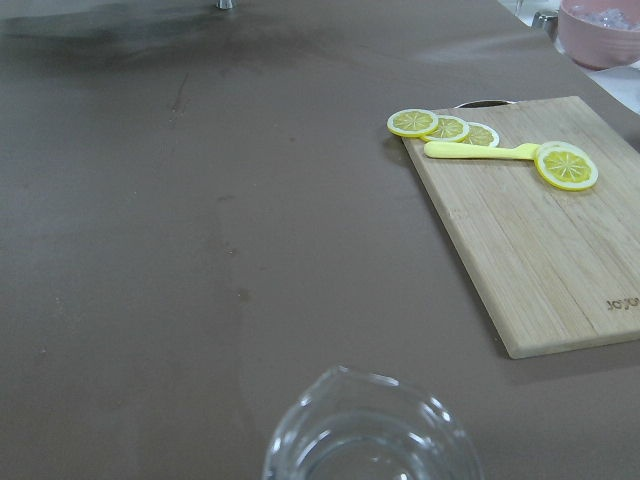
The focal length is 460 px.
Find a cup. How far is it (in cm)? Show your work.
Position in the image: (358, 425)
Endpoints: (280, 422), (458, 422)
Size in the image = 458 − 280 = 178 px
Actual size ≈ 12.1 cm
Depth = focal length × actual size ÷ size in the image = 460 × 12.1 ÷ 178 = 31.3 cm
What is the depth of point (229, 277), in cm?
40.6
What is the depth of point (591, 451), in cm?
30.1
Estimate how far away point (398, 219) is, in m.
0.456
